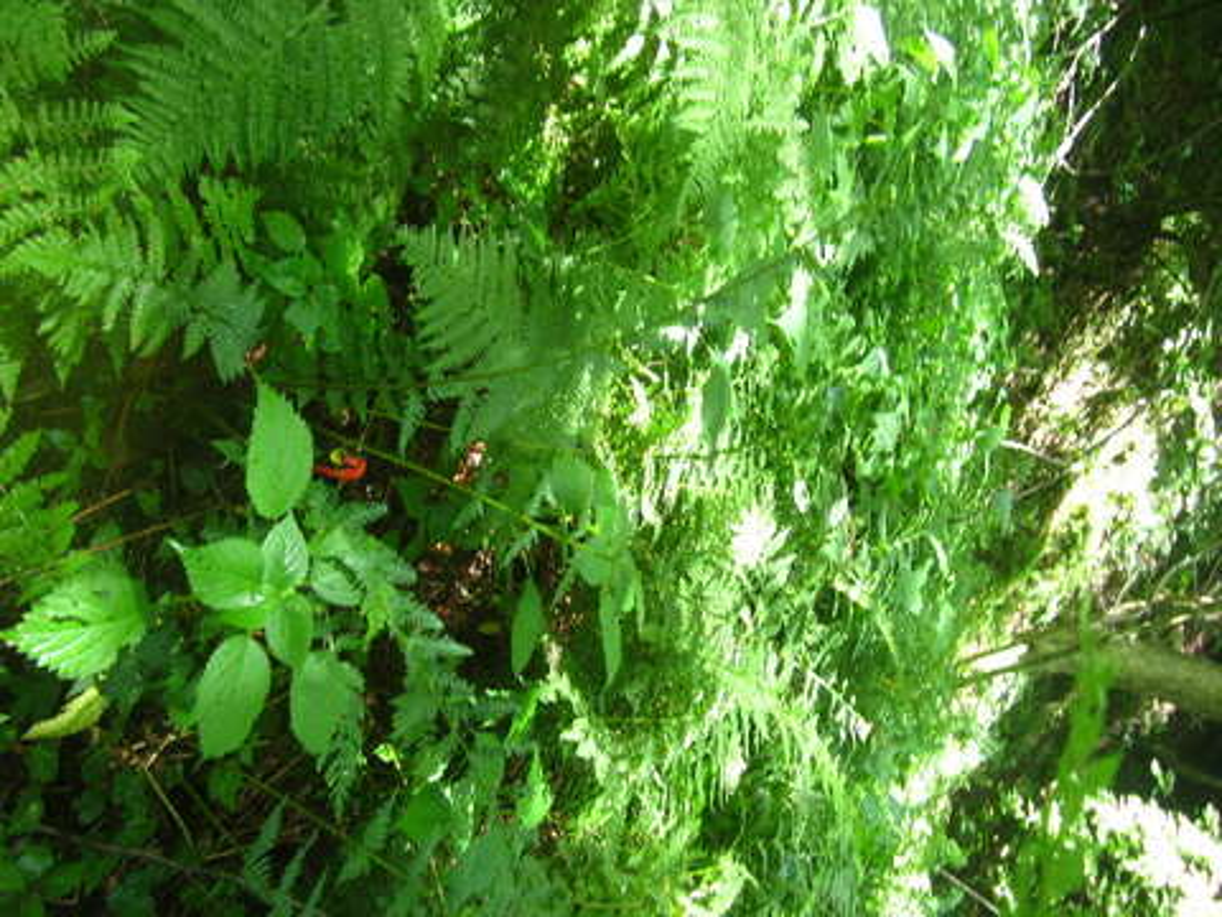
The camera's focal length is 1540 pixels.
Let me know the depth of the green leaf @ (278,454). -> 105.2 cm
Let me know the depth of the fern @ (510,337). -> 115.7 cm
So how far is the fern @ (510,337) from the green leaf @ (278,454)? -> 20.4 cm
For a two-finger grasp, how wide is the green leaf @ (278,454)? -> 4.4 cm
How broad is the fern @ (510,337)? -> 19.5 cm
